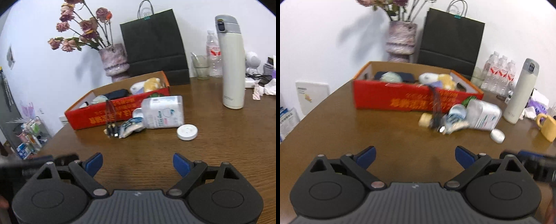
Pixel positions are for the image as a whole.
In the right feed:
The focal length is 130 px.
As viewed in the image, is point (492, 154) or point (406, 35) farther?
point (406, 35)

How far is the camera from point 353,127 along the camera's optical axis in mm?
228

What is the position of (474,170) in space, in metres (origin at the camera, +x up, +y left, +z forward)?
(-0.036, -0.037, 0.071)

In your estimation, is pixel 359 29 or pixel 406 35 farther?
pixel 359 29

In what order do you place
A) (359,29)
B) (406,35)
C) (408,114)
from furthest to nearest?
(359,29) > (406,35) > (408,114)

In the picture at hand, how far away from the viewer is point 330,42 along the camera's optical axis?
1.828 feet

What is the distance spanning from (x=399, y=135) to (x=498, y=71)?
2.024 ft

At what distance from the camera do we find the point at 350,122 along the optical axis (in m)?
0.237

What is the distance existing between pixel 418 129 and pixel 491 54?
1.981ft

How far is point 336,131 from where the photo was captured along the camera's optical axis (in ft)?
0.689

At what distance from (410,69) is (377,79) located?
0.131 m

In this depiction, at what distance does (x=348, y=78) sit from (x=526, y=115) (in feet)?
3.247

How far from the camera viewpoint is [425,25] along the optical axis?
43.1 centimetres

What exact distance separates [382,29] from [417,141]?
59.6 cm

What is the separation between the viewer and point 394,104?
0.284m

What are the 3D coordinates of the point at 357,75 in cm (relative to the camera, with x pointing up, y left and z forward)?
(9.2, 13.4, 26.5)

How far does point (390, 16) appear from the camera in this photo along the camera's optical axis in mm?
404

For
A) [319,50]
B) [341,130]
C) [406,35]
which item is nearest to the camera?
[341,130]

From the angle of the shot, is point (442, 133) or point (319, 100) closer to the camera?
point (442, 133)

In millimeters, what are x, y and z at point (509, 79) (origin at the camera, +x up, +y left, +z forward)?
(200, -515, 559)

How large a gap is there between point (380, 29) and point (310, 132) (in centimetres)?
58.4

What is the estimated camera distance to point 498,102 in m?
0.508

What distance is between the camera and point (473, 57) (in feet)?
1.537
